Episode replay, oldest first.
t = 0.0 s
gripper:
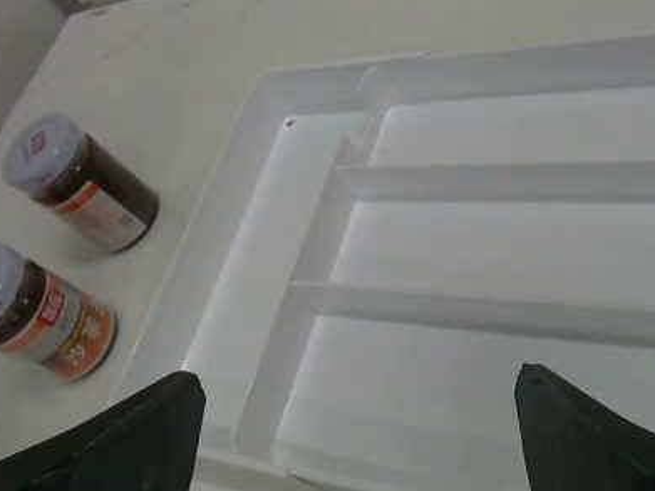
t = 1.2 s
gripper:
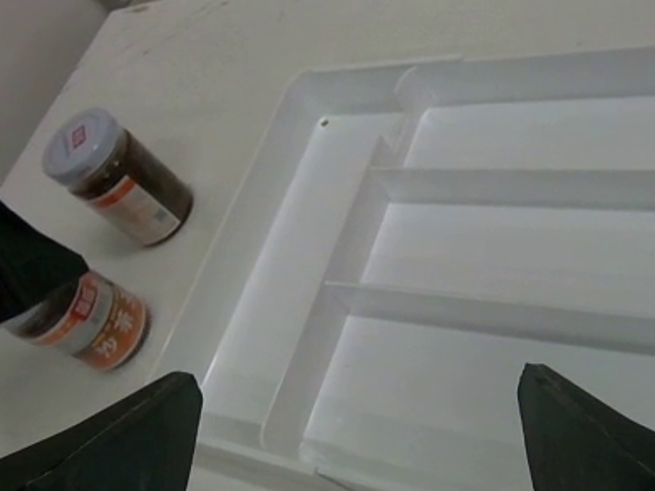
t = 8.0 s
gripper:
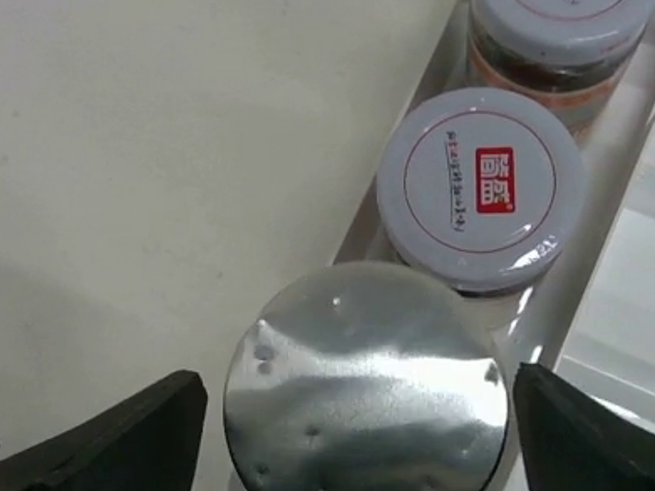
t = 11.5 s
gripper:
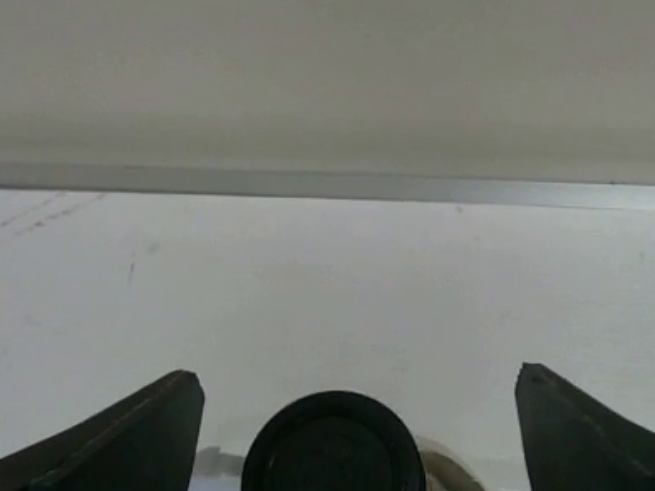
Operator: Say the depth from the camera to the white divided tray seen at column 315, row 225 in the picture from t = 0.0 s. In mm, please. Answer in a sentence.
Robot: The distance between the lens and the white divided tray seen at column 315, row 225 in the picture from t = 0.0 s is 397 mm.
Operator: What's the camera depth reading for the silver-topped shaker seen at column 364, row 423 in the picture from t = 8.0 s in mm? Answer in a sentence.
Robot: The estimated depth of the silver-topped shaker seen at column 364, row 423 in the picture from t = 8.0 s from the camera is 126 mm.
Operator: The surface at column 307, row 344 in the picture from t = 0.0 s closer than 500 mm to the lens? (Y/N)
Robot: Y
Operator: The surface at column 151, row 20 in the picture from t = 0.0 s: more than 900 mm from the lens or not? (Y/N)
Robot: N
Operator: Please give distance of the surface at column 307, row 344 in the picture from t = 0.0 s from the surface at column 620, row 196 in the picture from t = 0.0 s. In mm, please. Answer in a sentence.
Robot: distance from the surface at column 307, row 344 in the picture from t = 0.0 s to the surface at column 620, row 196 in the picture from t = 0.0 s is roughly 192 mm
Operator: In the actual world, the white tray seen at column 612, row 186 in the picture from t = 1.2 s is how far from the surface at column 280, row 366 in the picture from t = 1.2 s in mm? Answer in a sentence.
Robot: Taking depth into account, the white tray seen at column 612, row 186 in the picture from t = 1.2 s and the surface at column 280, row 366 in the picture from t = 1.2 s are 217 mm apart.
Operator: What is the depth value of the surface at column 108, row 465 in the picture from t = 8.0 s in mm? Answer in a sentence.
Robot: The estimated depth of the surface at column 108, row 465 in the picture from t = 8.0 s from the camera is 99 mm.
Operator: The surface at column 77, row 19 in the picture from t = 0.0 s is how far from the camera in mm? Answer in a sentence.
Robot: The range from the camera to the surface at column 77, row 19 in the picture from t = 0.0 s is 800 mm.
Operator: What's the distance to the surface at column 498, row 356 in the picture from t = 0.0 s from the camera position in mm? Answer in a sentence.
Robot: In camera coordinates, the surface at column 498, row 356 in the picture from t = 0.0 s has a depth of 327 mm.
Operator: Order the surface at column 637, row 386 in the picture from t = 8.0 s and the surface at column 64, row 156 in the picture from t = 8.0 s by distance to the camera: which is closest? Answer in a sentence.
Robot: In the comparison between the surface at column 637, row 386 in the picture from t = 8.0 s and the surface at column 64, row 156 in the picture from t = 8.0 s, the closer to the camera is the surface at column 637, row 386 in the picture from t = 8.0 s.
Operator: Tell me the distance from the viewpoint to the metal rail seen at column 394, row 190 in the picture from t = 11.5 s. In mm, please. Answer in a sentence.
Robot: The distance from the camera to the metal rail seen at column 394, row 190 in the picture from t = 11.5 s comes out to 462 mm.
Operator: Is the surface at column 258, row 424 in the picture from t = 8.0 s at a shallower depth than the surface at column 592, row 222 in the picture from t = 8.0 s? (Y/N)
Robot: Y
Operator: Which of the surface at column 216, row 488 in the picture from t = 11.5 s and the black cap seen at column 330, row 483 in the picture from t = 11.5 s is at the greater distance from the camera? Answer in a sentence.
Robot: Of the surface at column 216, row 488 in the picture from t = 11.5 s and the black cap seen at column 330, row 483 in the picture from t = 11.5 s, the one farther from the camera is the surface at column 216, row 488 in the picture from t = 11.5 s.
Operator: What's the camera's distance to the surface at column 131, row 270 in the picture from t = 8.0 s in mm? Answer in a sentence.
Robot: The surface at column 131, row 270 in the picture from t = 8.0 s lies at roughly 312 mm from the camera.
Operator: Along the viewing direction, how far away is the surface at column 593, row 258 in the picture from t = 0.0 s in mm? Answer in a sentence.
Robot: The distance from the camera to the surface at column 593, row 258 in the picture from t = 0.0 s is 330 mm.
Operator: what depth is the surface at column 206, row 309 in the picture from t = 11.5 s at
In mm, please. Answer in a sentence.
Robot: The photo places the surface at column 206, row 309 in the picture from t = 11.5 s at a depth of 436 mm.
